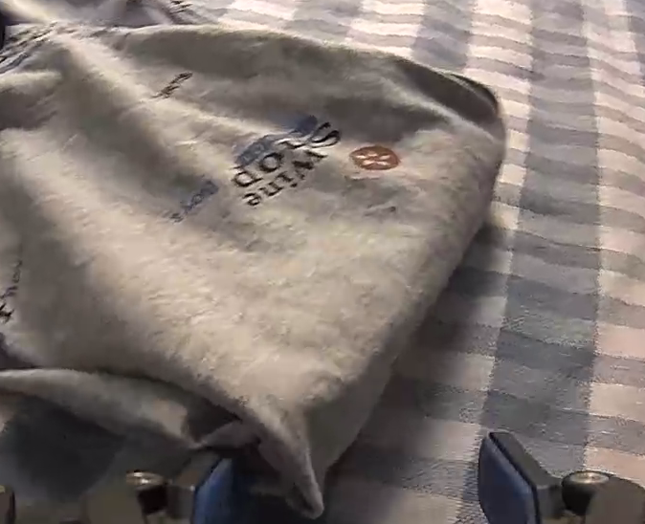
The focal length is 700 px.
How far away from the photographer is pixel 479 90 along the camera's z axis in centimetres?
24.1

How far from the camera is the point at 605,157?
29.0cm

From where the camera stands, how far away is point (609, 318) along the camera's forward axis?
225mm

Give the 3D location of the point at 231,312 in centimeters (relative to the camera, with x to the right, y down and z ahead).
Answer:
(-2.3, 1.3, 18.0)

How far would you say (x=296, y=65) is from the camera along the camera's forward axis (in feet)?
0.801

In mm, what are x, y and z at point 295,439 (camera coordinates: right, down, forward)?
(-6, 38, 151)

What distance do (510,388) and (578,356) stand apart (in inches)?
1.13

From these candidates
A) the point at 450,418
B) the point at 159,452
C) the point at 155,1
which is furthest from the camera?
the point at 155,1

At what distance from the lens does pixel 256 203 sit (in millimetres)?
210

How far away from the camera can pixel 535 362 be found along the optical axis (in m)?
0.210

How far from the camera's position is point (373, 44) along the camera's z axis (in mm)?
339

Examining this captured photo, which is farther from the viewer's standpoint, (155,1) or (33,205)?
(155,1)

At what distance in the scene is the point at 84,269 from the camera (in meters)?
0.189

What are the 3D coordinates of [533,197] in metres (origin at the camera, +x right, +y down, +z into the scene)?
(0.082, -0.025, 0.266)

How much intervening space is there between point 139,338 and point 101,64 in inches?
4.98

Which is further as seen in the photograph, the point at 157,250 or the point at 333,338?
the point at 157,250

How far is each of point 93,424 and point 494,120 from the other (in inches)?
6.42

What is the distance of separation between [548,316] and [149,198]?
0.436 feet

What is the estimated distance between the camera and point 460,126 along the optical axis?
228 mm

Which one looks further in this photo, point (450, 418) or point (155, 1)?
point (155, 1)

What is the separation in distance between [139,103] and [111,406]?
10.9 cm

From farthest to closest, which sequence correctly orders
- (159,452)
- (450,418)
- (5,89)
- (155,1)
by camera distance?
(155,1)
(5,89)
(450,418)
(159,452)

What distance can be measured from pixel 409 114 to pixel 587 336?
0.307ft
